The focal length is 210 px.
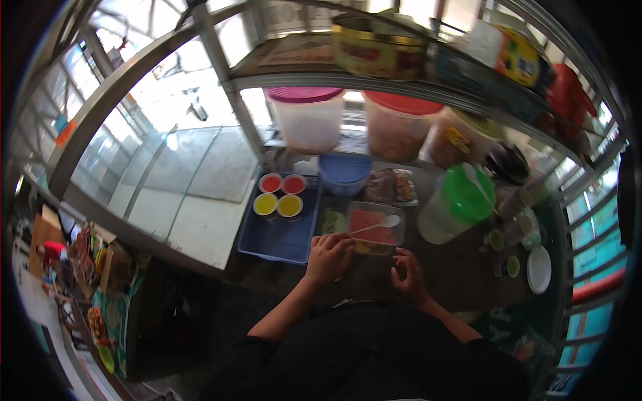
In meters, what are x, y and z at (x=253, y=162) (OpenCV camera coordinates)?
(-0.239, -0.124, 0.689)

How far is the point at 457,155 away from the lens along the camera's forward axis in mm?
497

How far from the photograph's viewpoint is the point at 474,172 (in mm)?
417

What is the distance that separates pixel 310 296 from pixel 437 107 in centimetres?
50.7

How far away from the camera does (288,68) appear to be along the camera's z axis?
34.7cm

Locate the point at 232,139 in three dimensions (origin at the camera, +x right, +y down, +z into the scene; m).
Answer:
(-0.376, -0.245, 0.786)

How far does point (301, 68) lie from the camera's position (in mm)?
345

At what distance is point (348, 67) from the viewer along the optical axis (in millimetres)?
311

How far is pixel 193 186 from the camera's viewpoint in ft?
2.18

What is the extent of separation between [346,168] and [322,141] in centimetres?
10.6

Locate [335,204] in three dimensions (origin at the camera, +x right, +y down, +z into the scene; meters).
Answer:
(0.051, 0.023, 0.730)

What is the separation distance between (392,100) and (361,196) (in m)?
0.37

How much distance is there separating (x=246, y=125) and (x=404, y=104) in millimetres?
384

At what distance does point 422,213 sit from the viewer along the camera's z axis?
0.66 m

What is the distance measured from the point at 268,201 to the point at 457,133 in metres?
0.58

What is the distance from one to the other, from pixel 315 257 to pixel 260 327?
0.21 m

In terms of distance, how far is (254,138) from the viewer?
1.759 feet

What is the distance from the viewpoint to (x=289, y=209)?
2.027 ft
